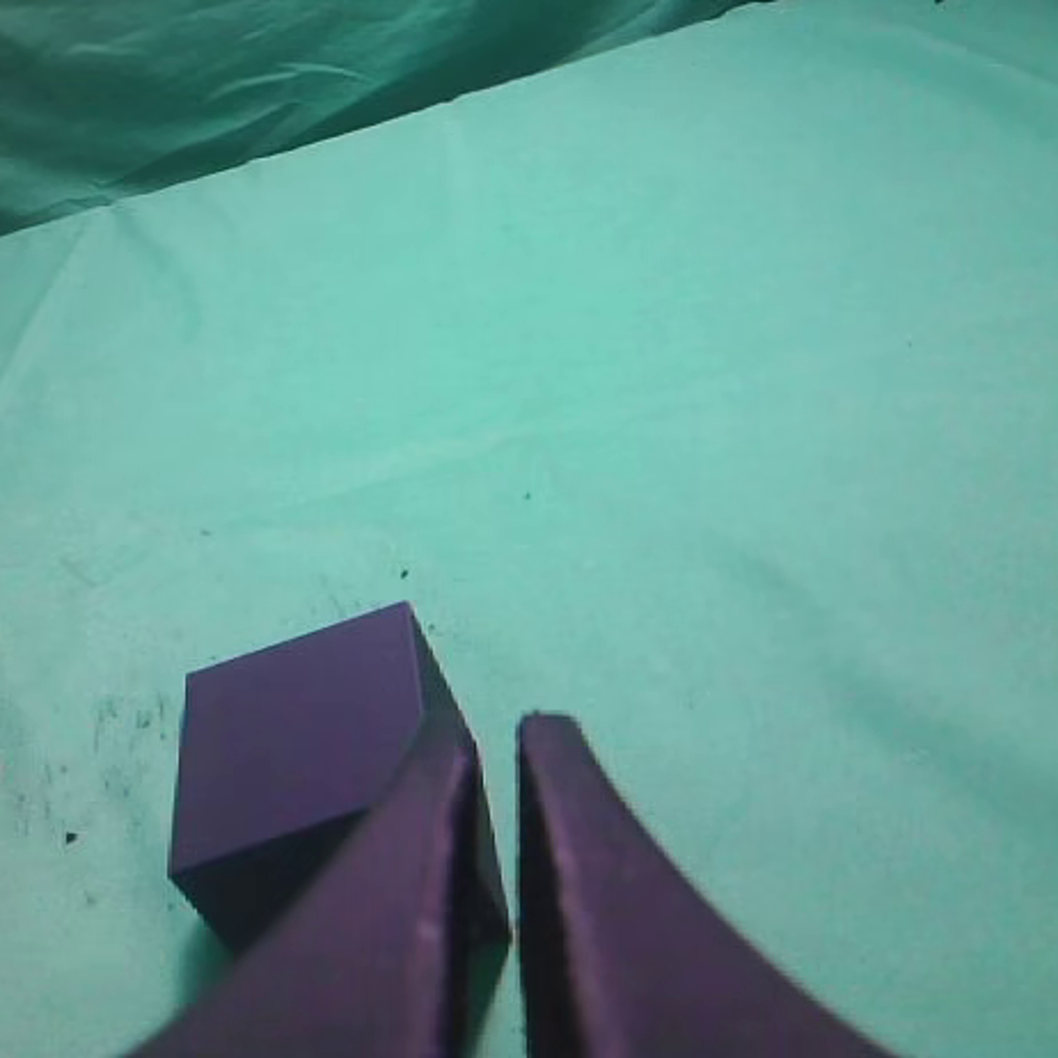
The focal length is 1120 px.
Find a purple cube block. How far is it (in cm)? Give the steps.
Location: (305, 749)
Opposite edges: (170, 861), (410, 612)
Size in pixels = sqrt((410 - 170)**2 + (861 - 612)**2) = 346 px
Real size ~ 6.8 cm
Distance from the camera = focal length * real size / size in pixels = 1120 * 6.8 / 346 = 22.0 cm
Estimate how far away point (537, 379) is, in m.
0.40
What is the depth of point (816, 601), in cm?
28.3
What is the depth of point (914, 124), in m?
0.47
